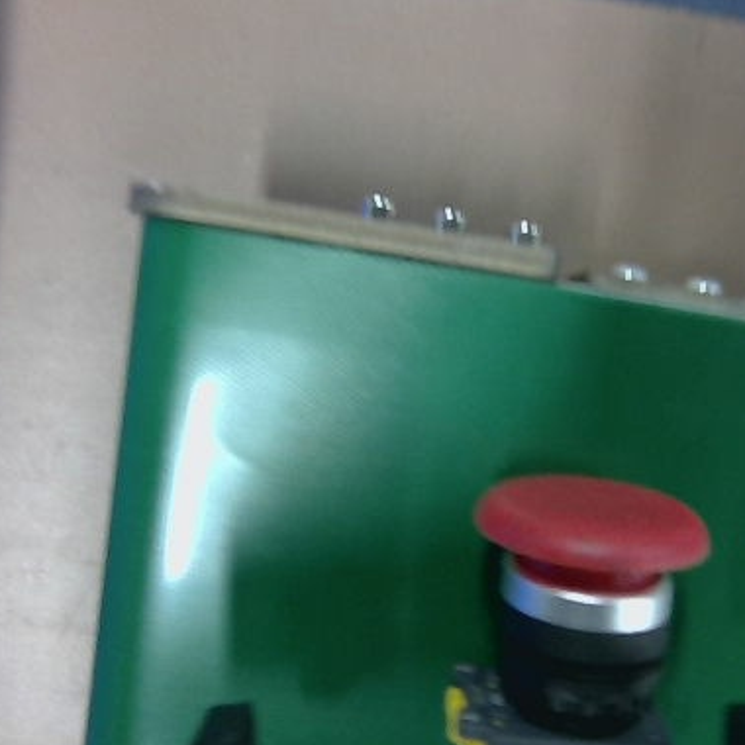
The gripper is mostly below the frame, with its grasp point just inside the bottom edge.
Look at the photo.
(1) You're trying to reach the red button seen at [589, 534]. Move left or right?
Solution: Right
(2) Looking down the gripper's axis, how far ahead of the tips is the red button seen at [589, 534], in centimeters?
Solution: 0.7 centimeters
